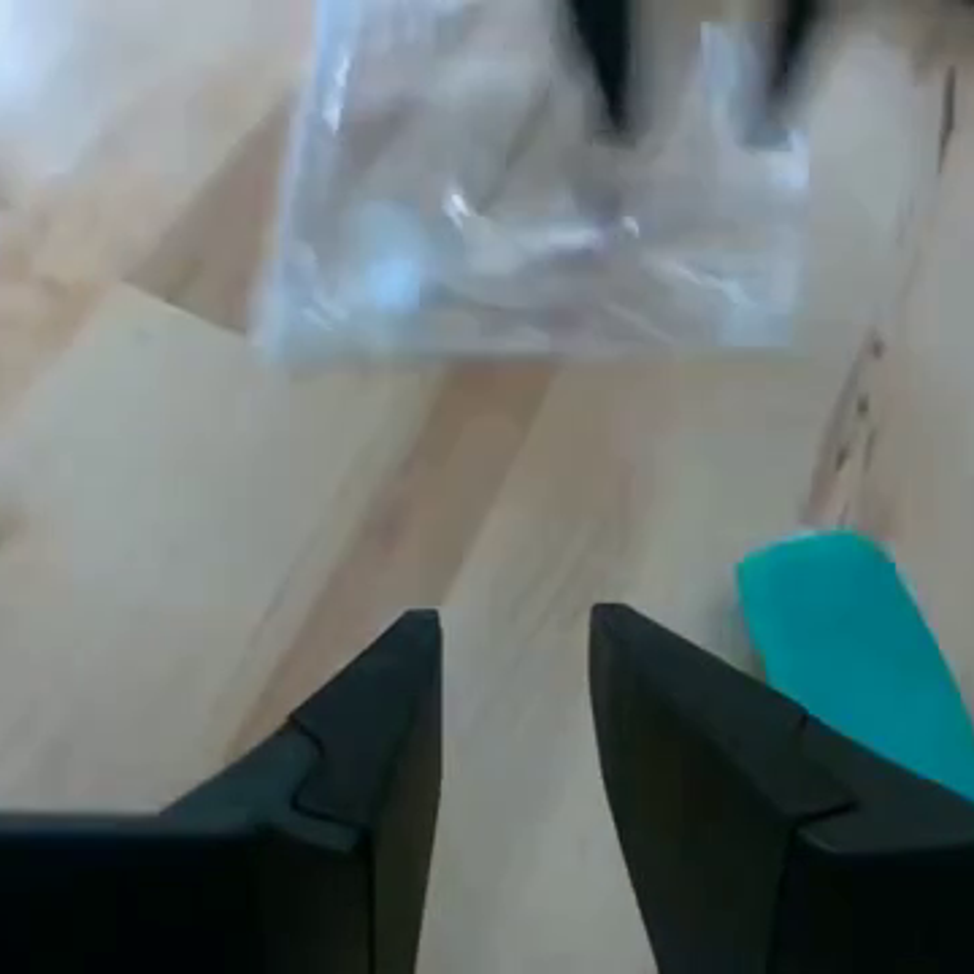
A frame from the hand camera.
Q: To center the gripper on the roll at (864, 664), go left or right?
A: Right
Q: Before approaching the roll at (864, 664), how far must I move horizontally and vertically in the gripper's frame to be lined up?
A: Right 9.5 cm, down 5.4 cm
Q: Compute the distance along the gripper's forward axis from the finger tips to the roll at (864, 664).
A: 8.6 cm
